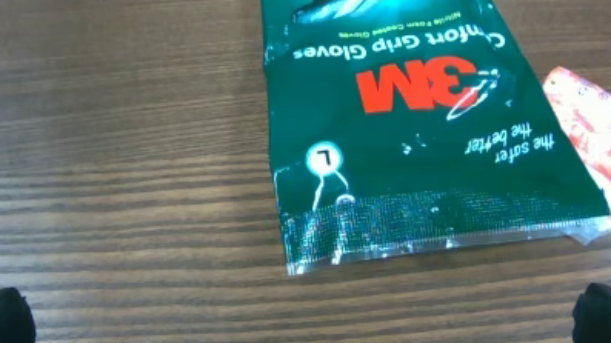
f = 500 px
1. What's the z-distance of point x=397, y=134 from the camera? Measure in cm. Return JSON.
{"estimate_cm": 22.2}
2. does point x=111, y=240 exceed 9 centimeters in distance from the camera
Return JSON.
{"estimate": true}
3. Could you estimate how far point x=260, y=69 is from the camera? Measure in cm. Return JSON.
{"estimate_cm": 26.4}
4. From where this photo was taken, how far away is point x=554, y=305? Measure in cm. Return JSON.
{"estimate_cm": 22.6}
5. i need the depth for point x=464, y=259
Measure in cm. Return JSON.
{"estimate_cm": 23.1}
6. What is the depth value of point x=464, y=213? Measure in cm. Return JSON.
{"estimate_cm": 21.1}
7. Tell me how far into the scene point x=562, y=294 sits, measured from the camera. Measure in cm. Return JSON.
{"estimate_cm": 22.8}
